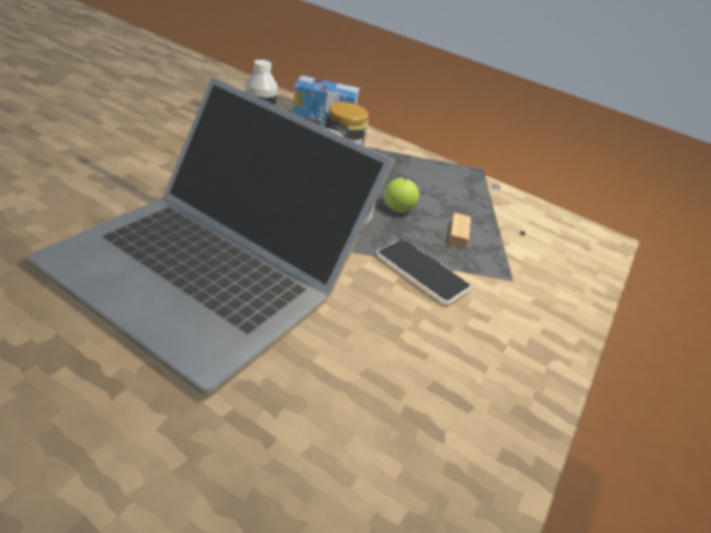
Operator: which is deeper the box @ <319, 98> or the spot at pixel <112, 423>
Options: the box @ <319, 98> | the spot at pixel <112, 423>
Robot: the box @ <319, 98>
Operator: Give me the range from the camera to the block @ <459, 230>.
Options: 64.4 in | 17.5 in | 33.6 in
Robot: 33.6 in
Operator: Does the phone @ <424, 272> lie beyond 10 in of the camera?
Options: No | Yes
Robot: Yes
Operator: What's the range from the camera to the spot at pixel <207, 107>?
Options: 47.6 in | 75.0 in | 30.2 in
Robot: 30.2 in
